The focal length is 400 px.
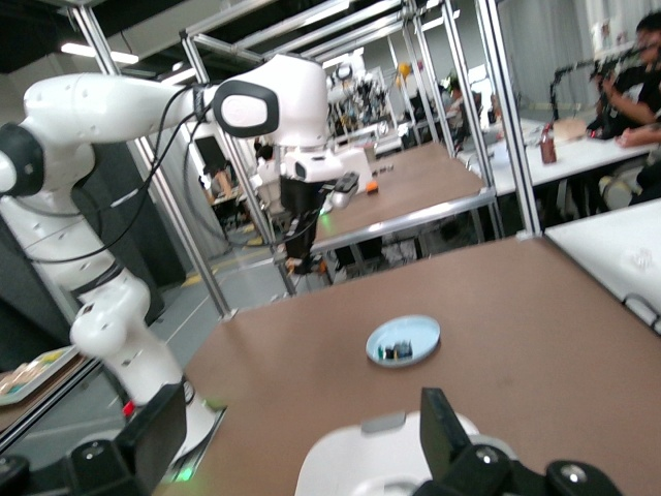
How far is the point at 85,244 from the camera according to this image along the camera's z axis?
73.1cm

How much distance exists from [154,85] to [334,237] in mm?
1637

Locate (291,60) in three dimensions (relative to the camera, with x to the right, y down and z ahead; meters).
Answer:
(-0.062, -0.287, 0.603)

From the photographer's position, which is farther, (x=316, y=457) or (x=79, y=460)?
(x=316, y=457)

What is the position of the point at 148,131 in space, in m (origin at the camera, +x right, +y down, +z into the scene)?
(-0.307, -0.196, 0.660)

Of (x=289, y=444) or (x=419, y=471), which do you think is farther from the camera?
(x=289, y=444)

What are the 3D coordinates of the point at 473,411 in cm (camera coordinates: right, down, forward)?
(25.5, 29.4, 72.2)

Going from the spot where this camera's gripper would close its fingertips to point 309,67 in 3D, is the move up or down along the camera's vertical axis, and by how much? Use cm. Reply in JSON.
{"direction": "up", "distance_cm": 34.0}

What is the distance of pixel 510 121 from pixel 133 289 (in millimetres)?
1147

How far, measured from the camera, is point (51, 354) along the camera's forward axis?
167.7cm

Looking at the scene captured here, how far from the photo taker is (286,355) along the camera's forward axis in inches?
44.76

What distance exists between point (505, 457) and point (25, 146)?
743 mm

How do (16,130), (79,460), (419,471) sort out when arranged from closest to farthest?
(79,460) < (419,471) < (16,130)

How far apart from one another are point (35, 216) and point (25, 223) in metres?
0.021

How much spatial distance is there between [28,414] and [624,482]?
5.435ft

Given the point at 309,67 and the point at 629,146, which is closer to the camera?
the point at 309,67

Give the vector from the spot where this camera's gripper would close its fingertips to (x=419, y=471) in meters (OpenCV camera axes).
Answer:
(0.111, 0.196, 0.293)

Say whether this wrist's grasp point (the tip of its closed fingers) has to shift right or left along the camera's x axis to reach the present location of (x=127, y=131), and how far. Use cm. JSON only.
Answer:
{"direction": "left", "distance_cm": 31.6}

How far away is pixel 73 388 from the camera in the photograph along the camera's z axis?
1.531 metres

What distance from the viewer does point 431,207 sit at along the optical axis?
213.2cm

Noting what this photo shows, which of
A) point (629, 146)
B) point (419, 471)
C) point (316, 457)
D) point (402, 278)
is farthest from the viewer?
point (629, 146)

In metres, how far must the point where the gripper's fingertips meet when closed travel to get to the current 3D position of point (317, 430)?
0.717

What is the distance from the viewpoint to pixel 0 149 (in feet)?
1.940

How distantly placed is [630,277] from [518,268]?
0.903ft

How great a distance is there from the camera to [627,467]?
0.543m

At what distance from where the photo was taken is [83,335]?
73.2cm

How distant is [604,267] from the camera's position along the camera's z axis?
39.86 inches
